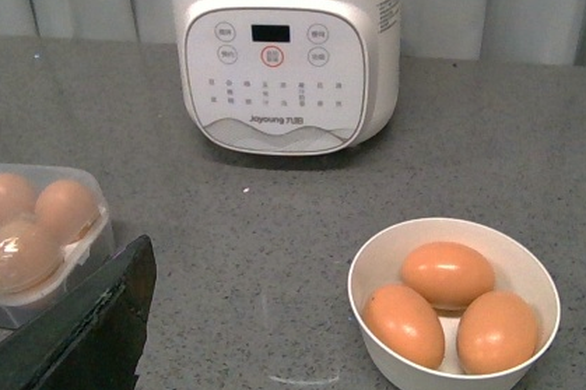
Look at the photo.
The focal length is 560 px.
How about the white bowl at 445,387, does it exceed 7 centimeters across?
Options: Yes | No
Yes
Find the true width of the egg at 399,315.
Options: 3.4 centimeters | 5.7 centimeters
3.4 centimeters
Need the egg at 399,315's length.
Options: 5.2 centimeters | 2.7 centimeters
5.2 centimeters
